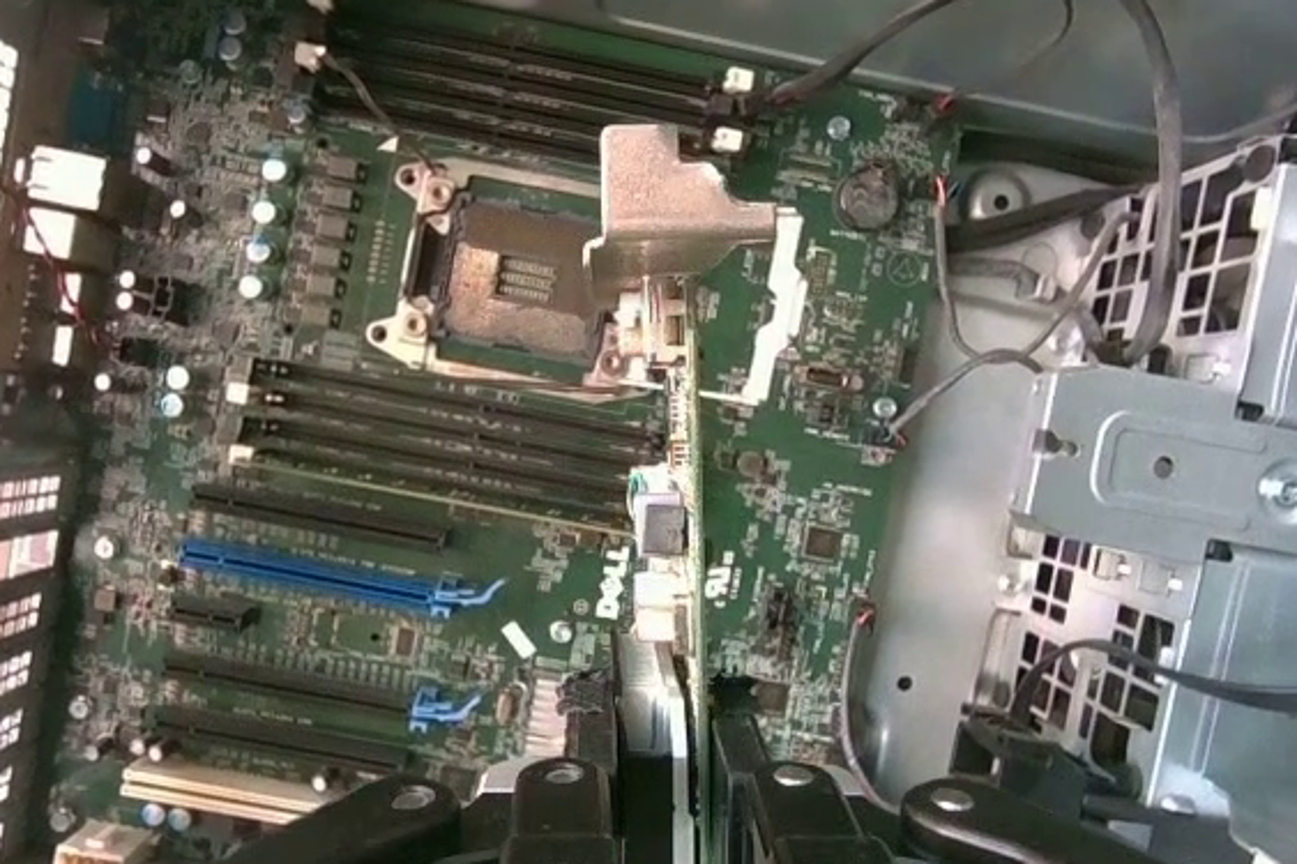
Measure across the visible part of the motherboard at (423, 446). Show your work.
True size ≈ 29.1 cm
Edge pixels: (77, 387), (883, 526)
Size in pixels = sqrt((883 - 77)^2 + (526 - 387)^2) = 818 px
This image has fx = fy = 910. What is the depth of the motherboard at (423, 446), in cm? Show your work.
Depth = focal length * true size / size in pixels = 910 * 29.1 / 818 = 32.4 cm
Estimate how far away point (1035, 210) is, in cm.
33.5
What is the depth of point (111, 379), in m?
0.311
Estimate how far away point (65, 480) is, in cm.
31.2
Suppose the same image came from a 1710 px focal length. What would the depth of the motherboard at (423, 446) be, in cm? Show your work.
Depth = focal length * true size / size in pixels = 1710 * 29.1 / 818 = 60.8 cm
